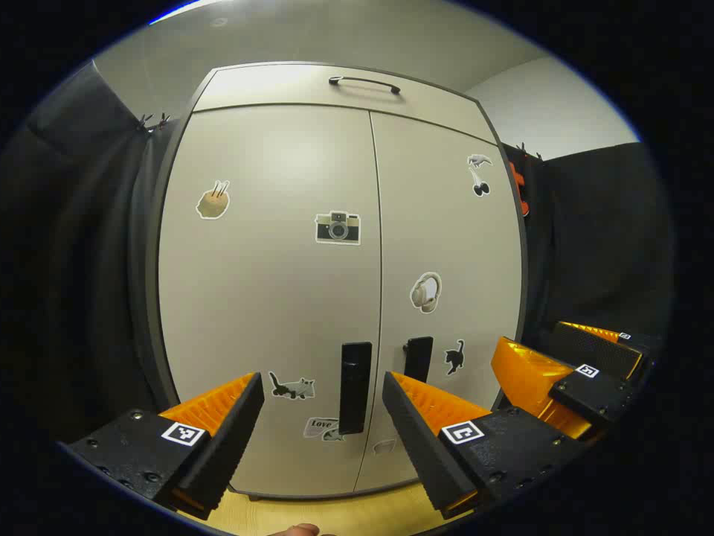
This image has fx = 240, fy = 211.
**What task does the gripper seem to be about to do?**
Opening the cabinet doors

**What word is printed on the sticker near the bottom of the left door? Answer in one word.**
Love

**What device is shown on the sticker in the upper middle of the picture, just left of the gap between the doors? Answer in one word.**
Camera

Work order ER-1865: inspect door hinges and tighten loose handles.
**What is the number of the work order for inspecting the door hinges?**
The work order number is ER-1865.

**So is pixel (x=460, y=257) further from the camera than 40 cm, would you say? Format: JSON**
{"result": false}

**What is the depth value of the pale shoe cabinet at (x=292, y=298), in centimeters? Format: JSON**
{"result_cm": 22.9}

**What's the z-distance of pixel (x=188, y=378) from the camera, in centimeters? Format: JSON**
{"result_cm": 19.2}

